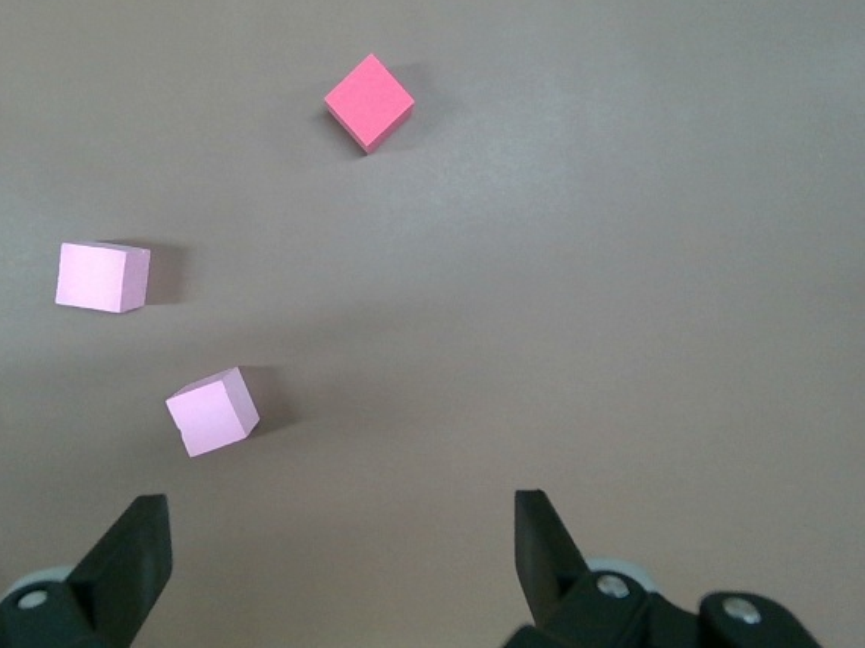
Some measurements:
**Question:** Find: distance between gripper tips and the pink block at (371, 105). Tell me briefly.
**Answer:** That's about 17 inches.

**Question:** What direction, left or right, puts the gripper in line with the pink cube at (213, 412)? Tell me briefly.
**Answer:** left

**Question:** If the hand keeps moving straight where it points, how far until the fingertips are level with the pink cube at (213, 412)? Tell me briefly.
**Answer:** Something like 15 inches.

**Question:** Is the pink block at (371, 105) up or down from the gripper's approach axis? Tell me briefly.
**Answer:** Go up.

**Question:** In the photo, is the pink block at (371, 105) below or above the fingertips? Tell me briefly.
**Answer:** In the photo, the pink block at (371, 105) is above the fingertips.

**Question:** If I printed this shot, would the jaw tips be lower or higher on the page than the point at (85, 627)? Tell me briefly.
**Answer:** In the shot, the jaw tips appear higher than the point at (85, 627).

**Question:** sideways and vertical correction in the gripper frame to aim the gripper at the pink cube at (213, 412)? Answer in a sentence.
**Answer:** It's 6 inches left and 4 inches down in the gripper's frame.

